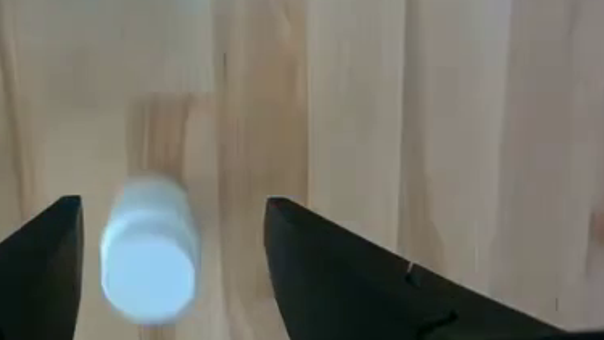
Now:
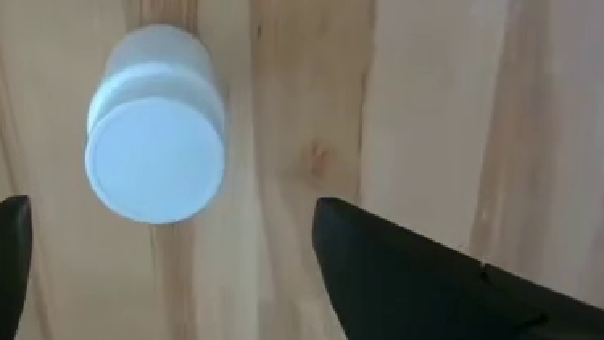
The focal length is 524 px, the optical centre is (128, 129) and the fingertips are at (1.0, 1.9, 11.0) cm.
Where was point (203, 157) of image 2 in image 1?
[180, 277]
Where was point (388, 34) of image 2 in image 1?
[318, 185]
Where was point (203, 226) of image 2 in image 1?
[182, 335]
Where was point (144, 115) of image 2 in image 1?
[141, 246]
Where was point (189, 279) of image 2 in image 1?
out of view
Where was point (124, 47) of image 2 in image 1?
[129, 193]
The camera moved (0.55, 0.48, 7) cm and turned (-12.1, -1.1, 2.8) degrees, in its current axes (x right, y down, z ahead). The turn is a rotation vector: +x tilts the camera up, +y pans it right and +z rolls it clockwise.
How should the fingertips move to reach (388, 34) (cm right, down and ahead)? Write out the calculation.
In image 1: (318, 185)
Lens distortion: small
With the camera's turn undone = (318, 185) rotated by (12.1, 1.1, -2.8) degrees = (330, 64)
Parallax in x = 330 - 388 = -58 px
Pixels from centre = 330 - 128 = 202 px
Depth = (focal length * move right - pixels from centre * move ahead) / parallax = (524 * 0.55 - 202 * 7) / (-58) = (288.2 - 1414) / (-58) = -1125.8 / (-58) = 19.4 cm
Right of the camera = (x - centre x) * depth / focal length = (388 - 128) * 19.4 / 524 = 9.6 cm
Down from the camera = (y - centre y) * depth / focal length = (34 - 129) * 19.4 / 524 = -3.5 cm
Offset = (right, down, depth) - fingertips = (9.6, -3.5, 19.4) - (1.0, 1.9, 11.0) = (8.6, -5.4, 8.4) cm
Between the fingers? no
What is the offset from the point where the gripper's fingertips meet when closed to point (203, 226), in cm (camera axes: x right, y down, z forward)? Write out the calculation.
In image 1: (182, 335)
Lens distortion: small, but the shift is too small to rely on once the turn is undone
Estimated depth: about 22.2 cm
Right of the camera = (x - centre x) * depth / focal length = (203 - 128) * 22.2 / 524 = 3.2 cm
Down from the camera = (y - centre y) * depth / focal length = (226 - 129) * 22.2 / 524 = 4.1 cm
Offset = (right, down, depth) - fingertips = (3.2, 4.1, 22.2) - (1.0, 1.9, 11.0) = (2.2, 2.2, 11.2) cm
Between the fingers? no
